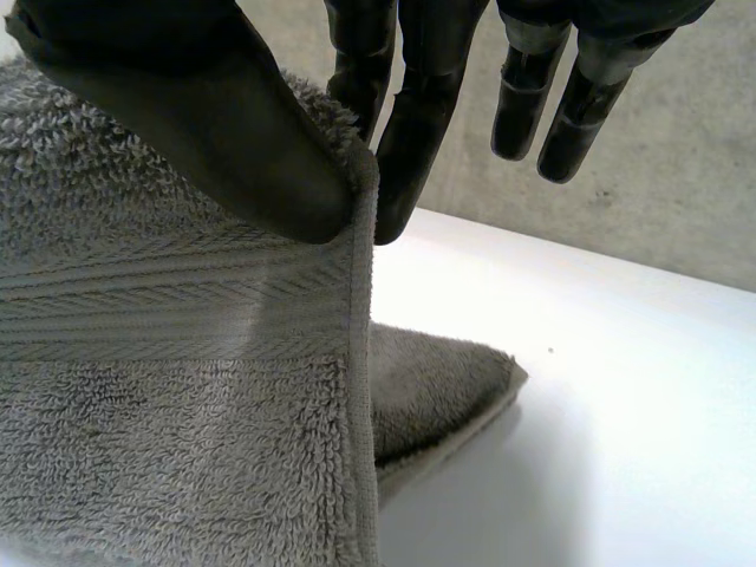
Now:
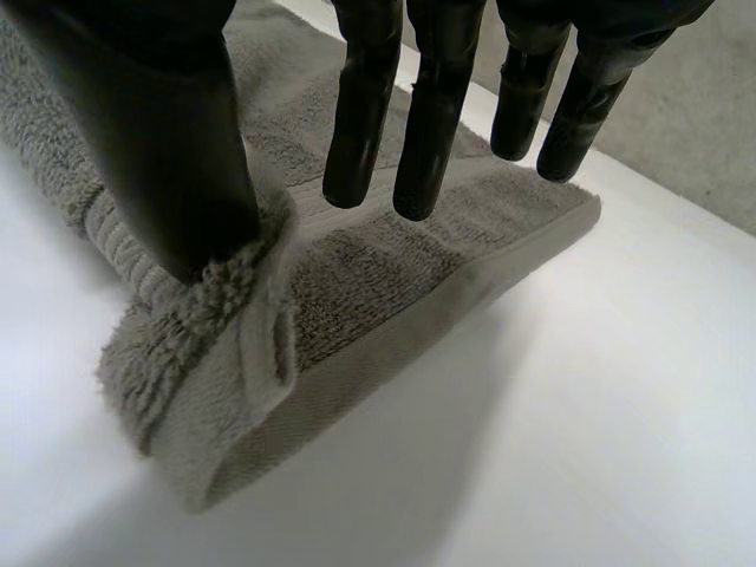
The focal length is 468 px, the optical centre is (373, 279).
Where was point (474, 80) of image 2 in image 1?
[483, 224]
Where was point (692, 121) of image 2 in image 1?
[714, 216]
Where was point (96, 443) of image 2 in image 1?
out of view
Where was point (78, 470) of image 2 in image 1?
out of view
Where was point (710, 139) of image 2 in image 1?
[740, 229]
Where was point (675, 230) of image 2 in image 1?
[754, 334]
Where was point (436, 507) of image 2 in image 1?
out of view
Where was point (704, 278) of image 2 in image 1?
out of view
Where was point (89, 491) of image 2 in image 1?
out of view
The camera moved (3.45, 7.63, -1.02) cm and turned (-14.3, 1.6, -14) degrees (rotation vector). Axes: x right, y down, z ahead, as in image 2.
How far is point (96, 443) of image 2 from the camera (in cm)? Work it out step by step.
In image 1: out of view, so can't triangulate
Depth ≈ 18.7 cm
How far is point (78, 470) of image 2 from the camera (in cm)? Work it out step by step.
In image 1: out of view, so can't triangulate
Depth ≈ 17.9 cm
